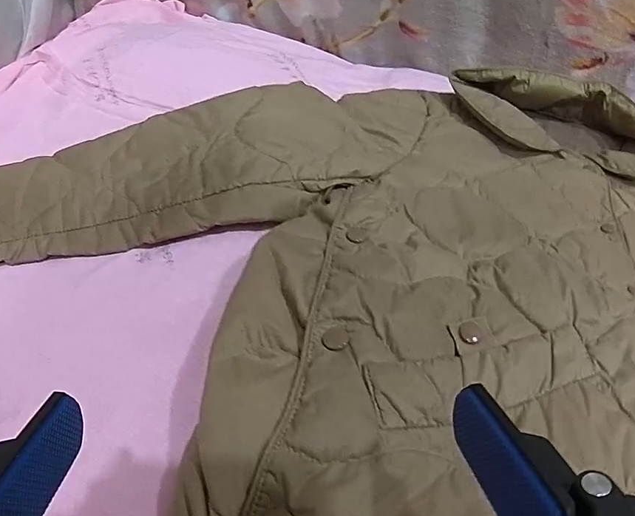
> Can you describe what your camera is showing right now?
An olive-brown quilted jacket with a collar and snap buttons is laid out on a pink sheet, with floral fabric behind it and two blue-and-black gripper fingers at the bottom.
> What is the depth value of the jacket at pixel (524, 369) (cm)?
21.8 cm.
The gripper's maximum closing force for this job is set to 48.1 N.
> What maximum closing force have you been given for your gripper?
48.1 N
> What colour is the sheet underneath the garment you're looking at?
Light pink
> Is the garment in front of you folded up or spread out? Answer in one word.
Spread
